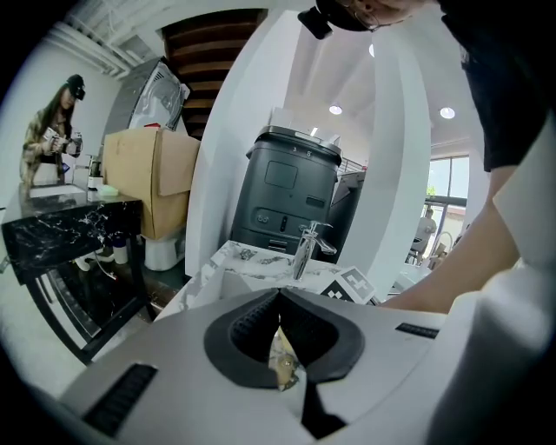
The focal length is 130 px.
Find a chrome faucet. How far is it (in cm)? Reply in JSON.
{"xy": [309, 238], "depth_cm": 33.2}
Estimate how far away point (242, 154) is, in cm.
94.4
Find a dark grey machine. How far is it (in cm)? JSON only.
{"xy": [290, 180], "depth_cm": 66.6}
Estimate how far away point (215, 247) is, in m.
0.894
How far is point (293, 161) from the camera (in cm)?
64.6
